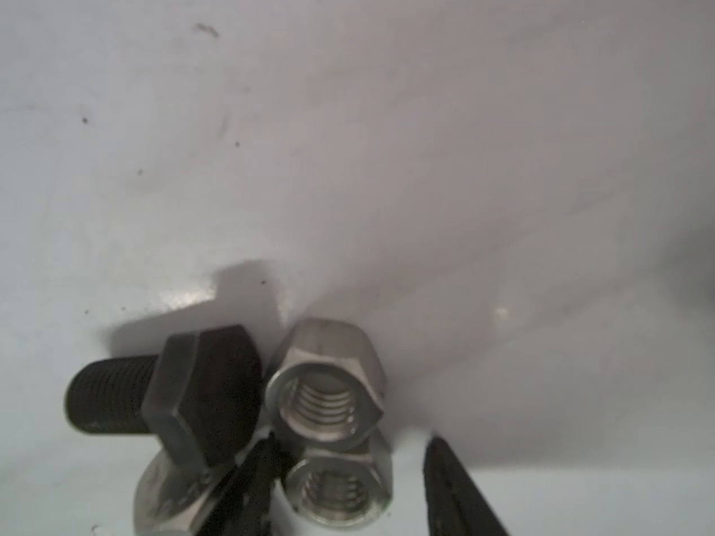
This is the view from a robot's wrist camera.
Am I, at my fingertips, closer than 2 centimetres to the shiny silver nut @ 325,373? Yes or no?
No.
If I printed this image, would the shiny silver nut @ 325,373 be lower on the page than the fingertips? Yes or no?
No.
